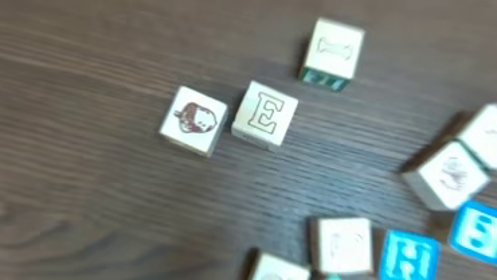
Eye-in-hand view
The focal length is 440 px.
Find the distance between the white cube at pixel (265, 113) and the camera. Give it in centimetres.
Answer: Approx. 25.3 centimetres.
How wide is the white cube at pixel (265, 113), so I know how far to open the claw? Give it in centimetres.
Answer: Approx. 2.9 centimetres.
